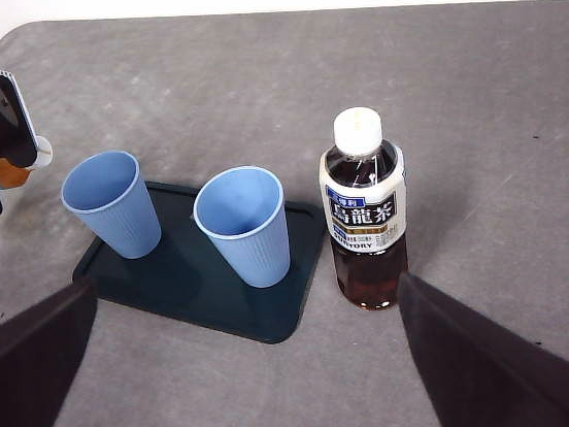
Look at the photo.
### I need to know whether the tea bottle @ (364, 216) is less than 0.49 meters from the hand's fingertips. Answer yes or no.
Yes.

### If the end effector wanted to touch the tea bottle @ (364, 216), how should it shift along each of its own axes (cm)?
Right by 8.3 centimeters; down by 7.3 centimeters; forward by 19.5 centimeters.

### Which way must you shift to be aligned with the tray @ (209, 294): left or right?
Left.

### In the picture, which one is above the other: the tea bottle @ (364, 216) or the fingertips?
The tea bottle @ (364, 216).

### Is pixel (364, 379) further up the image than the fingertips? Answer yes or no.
No.

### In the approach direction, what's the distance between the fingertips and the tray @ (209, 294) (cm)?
29.9 centimeters.

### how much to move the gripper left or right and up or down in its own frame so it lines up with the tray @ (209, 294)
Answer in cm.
Left by 3.9 centimeters; down by 21.4 centimeters.

